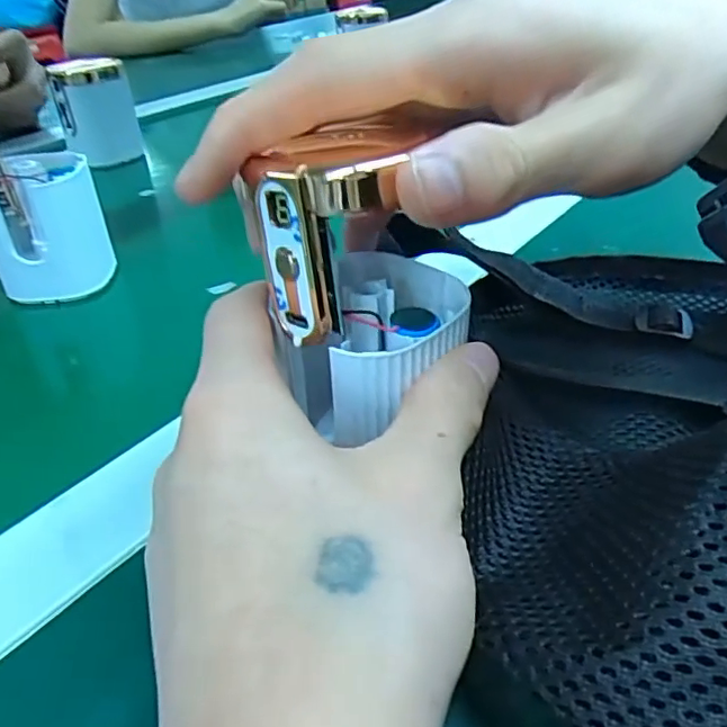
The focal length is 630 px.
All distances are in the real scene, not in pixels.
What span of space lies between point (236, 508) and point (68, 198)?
274 mm

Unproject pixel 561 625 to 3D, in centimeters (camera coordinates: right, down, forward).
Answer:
(4.4, 5.8, 14.0)

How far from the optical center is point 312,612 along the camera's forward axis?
106 mm

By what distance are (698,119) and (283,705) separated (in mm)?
171

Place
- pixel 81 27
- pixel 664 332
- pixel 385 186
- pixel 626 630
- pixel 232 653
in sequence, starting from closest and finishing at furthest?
pixel 232 653 < pixel 626 630 < pixel 385 186 < pixel 664 332 < pixel 81 27

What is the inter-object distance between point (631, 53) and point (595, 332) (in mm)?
128

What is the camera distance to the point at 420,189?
14.3 centimetres

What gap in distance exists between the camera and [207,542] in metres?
0.12

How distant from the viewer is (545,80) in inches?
6.28

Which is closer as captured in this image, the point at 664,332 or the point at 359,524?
the point at 359,524

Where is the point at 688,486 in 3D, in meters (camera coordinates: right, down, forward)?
(0.087, 0.033, 0.169)

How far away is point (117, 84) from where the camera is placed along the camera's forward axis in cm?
49.8

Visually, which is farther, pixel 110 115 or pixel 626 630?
pixel 110 115

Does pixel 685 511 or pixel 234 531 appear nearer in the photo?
pixel 234 531

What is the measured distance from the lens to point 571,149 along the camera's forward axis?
0.509 ft

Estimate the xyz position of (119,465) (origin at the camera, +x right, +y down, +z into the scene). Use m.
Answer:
(-0.087, 0.036, 0.226)

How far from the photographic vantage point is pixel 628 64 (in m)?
0.16

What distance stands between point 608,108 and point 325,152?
0.238ft

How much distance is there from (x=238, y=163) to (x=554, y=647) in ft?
0.45

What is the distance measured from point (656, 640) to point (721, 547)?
40 millimetres

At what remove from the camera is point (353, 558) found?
11.4 cm

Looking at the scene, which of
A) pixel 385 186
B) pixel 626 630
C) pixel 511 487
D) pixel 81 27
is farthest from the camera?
pixel 81 27

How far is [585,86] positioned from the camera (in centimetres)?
15.9
